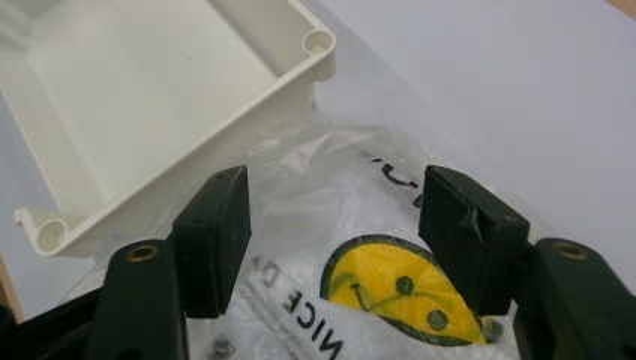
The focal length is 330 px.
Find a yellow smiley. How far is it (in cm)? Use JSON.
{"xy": [384, 279], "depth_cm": 21.3}
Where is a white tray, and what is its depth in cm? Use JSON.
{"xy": [146, 83], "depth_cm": 28.4}
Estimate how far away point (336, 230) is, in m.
0.227
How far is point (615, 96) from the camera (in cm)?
23.3
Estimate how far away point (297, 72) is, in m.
0.177
